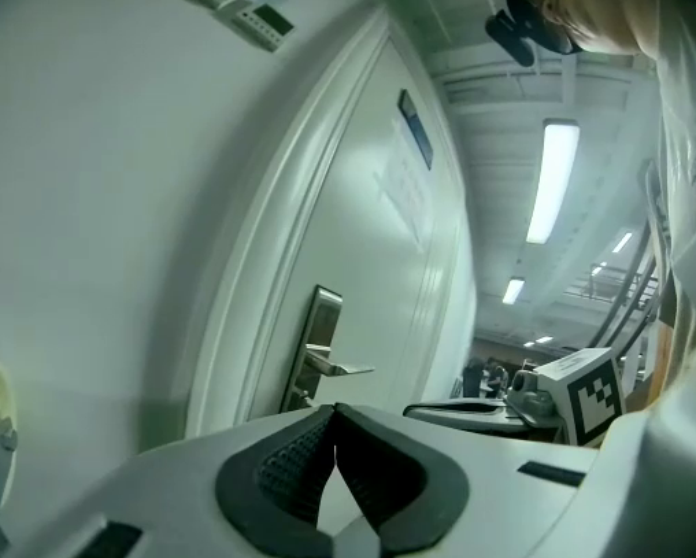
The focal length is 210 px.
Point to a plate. [318, 343]
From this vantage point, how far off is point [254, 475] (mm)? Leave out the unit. 41
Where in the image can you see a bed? bed not found
